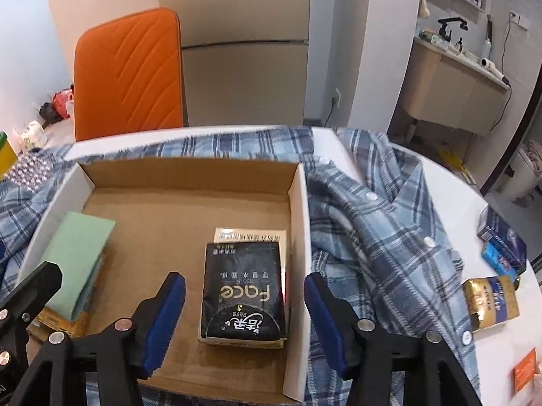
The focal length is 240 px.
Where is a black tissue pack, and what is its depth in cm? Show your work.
Location: (243, 299)
Endpoints: (203, 291), (285, 296)
Apparent size = √((285 − 203)² + (296 − 291)²) = 82 px
Physical size ≈ 4.8 cm
Depth = focal length × physical size / apparent size = 240 × 4.8 / 82 = 14.0 cm
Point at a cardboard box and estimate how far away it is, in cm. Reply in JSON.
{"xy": [166, 206], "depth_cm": 23.4}
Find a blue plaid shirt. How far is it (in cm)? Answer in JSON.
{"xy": [374, 251], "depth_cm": 16.1}
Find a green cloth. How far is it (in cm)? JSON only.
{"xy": [80, 238], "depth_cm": 18.0}
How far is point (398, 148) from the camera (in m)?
0.260
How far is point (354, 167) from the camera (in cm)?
26.8
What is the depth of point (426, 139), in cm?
148.1
